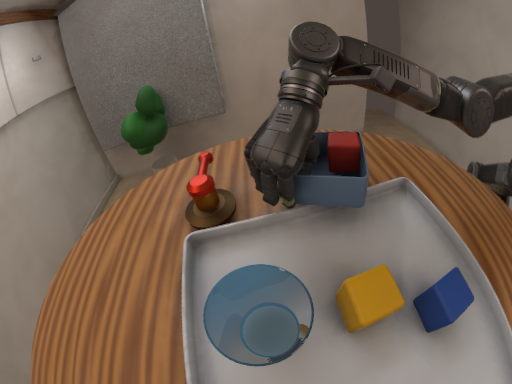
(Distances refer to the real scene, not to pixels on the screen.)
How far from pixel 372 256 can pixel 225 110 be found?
166.2 centimetres

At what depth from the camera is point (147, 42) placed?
105.6 centimetres

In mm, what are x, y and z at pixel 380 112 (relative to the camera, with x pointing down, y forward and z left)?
(-1244, 2403, -1948)

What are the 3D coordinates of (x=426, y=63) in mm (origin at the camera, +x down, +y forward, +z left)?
(-1479, 1229, -1963)

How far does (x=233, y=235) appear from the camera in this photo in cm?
26.5

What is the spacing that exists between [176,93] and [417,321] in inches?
72.10

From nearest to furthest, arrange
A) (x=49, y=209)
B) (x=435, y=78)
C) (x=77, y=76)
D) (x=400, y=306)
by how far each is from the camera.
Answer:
(x=400, y=306) < (x=435, y=78) < (x=49, y=209) < (x=77, y=76)

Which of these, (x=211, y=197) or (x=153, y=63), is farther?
(x=153, y=63)

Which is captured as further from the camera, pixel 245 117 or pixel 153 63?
pixel 245 117

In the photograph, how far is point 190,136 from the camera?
181.0 centimetres

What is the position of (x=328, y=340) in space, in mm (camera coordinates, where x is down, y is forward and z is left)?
(150, 145, -73)

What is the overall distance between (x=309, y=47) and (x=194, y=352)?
367 millimetres

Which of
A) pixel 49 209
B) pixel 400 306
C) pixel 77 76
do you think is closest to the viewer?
pixel 400 306

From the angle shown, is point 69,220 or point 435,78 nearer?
point 435,78

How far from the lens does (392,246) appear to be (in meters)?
0.207

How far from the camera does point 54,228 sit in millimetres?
960

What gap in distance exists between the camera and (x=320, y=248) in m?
0.231

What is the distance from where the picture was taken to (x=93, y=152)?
159.4 centimetres

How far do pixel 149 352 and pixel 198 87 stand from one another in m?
1.687

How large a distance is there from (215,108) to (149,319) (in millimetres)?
1647

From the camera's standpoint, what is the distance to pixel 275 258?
0.231 metres

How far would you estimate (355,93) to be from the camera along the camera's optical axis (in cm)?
165.4

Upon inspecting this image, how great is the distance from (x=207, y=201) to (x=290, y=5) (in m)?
1.820
